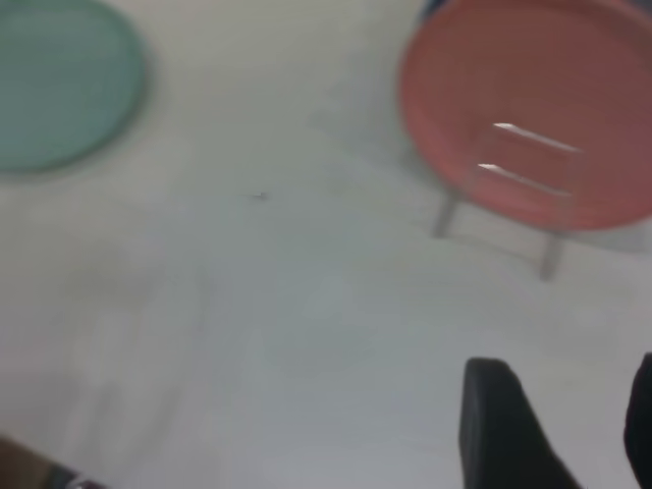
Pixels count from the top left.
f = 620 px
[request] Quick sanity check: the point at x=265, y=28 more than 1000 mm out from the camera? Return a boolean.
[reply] false
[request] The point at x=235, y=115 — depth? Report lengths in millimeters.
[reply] approx. 554 mm
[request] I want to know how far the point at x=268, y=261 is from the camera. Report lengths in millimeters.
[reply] approx. 486 mm
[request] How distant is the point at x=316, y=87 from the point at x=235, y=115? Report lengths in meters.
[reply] approx. 0.078 m
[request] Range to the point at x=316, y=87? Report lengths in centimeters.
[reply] approx. 56.4 cm
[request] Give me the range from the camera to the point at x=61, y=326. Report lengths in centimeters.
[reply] approx. 47.0 cm
